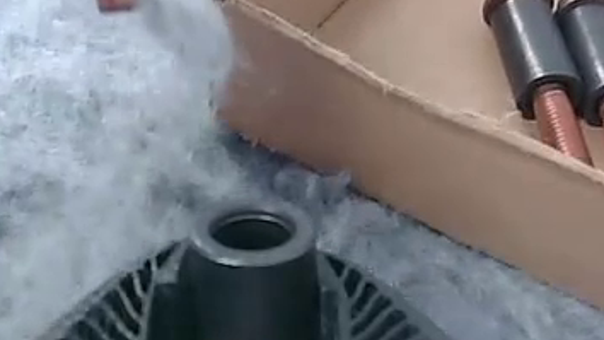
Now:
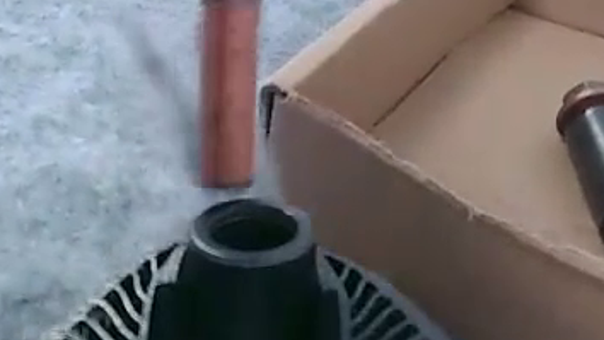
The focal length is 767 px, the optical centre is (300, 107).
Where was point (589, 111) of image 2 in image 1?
[510, 1]
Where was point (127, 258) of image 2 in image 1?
[99, 153]
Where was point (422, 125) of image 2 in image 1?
[363, 23]
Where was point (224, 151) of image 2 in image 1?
moved
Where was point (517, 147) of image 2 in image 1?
[450, 38]
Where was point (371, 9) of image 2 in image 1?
out of view
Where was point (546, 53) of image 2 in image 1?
out of view
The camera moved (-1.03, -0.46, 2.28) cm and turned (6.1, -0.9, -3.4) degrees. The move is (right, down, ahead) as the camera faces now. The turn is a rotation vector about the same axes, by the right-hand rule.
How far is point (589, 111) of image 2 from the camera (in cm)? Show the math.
Match in image 1: (510, 1)
Lens distortion: small
Without the rotation = (510, 1) rotated by (-6.1, 0.9, 3.4) degrees = (525, 96)
Shift in x = 525 - 589 = -64 px
Pixels from centre = 525 - 300 = 225 px
Depth = (focal length × move right - pixels from centre × move ahead) / shift = (767 × (-1.03) - 225 × 2.28) / (-64) = (-790.01 - 513) / (-64) = -1303.01 / (-64) = 20.4 cm
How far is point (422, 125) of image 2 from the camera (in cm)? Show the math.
Match in image 1: (363, 23)
Lens distortion: small
Without the rotation = (363, 23) rotated by (-6.1, 0.9, 3.4) degrees = (377, 109)
Shift in x = 377 - 422 = -45 px
Pixels from centre = 377 - 300 = 77 px
Depth = (focal length × move right - pixels from centre × move ahead) / shift = (767 × (-1.03) - 77 × 2.28) / (-45) = (-790.01 - 175.56) / (-45) = -965.57 / (-45) = 21.5 cm
